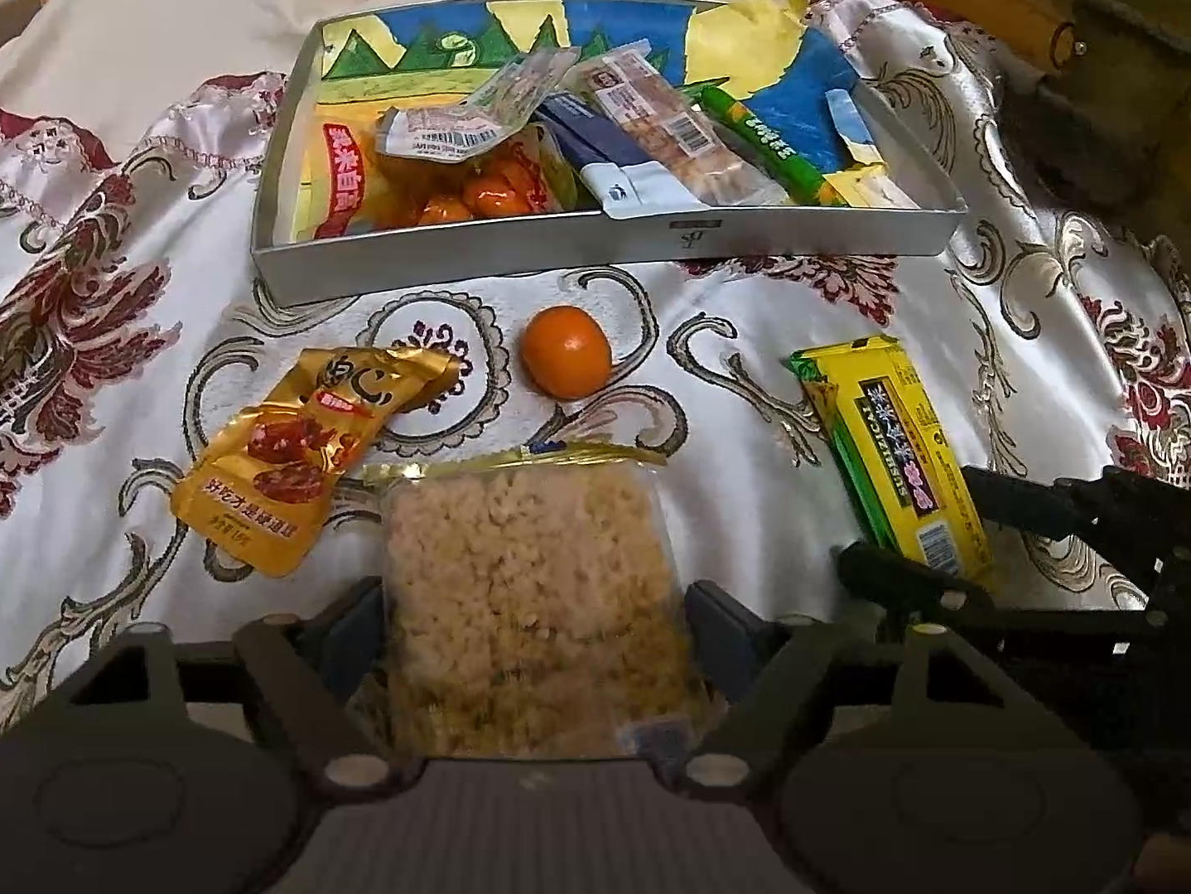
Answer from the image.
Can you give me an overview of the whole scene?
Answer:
A shiny white cloth with dark red and grey floral patterns covers the surface. A shallow box of colourful packets sits at the back, with a gold packet, an orange fruit and a yellow and green packet in front of it. At the bottom, a clear packet of pale, crumbly-looking food sits between the dark jaws of a gripper.
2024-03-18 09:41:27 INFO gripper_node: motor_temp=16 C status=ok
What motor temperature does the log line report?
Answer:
The log line reports a motor temperature of 16 C.
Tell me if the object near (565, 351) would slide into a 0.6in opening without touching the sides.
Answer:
Nope.
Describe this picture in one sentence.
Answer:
A dark gripper reaches over a shiny patterned cloth where packaged snacks and an orange fruit lie in front of a shallow box holding more packets.
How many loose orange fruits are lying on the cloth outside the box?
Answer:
There is one orange fruit on the cloth outside the box.
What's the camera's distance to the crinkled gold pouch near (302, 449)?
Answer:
7.7in.
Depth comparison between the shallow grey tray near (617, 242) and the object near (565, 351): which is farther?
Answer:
The shallow grey tray.
